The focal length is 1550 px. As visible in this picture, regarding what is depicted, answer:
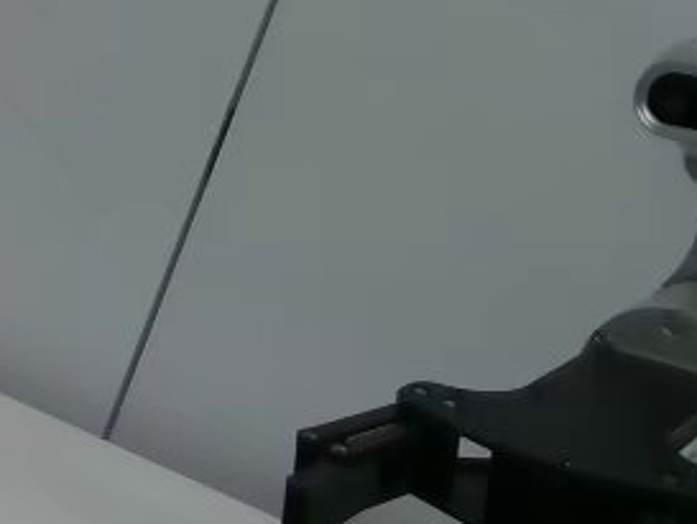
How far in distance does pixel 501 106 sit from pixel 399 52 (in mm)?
63

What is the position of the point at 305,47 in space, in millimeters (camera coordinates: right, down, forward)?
(-24, -118, 852)

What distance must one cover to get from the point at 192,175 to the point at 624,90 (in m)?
0.240

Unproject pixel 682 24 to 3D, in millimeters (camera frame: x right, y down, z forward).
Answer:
(174, -125, 823)

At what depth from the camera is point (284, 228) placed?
34.22 inches

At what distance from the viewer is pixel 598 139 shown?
839mm

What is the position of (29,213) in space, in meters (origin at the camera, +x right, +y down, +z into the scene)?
(-0.184, -0.028, 0.886)

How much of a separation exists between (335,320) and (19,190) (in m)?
0.197

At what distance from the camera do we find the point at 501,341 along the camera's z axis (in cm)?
86.1

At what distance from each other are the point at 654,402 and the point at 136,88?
0.485 meters

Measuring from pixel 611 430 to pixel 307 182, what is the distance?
447mm

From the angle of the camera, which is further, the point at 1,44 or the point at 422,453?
the point at 1,44

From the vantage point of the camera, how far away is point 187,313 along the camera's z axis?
2.897 ft

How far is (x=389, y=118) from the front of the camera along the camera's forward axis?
33.56 inches

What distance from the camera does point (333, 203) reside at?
86.4 cm

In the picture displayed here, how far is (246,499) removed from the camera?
892 millimetres

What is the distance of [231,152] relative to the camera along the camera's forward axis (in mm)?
867

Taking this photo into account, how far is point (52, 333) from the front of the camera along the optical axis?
2.935ft

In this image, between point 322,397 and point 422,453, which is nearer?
point 422,453

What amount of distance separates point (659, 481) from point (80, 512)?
41.0 centimetres

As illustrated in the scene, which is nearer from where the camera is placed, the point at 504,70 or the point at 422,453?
the point at 422,453
